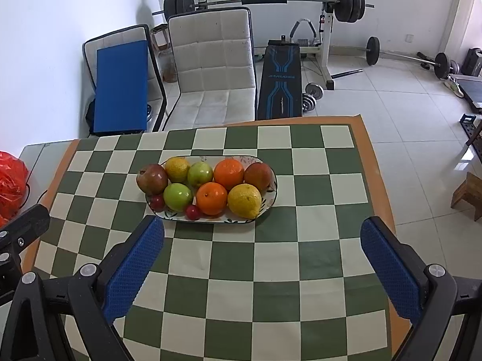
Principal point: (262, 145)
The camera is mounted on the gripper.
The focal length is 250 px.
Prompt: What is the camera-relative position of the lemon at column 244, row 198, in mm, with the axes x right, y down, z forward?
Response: (-30, 88, 426)

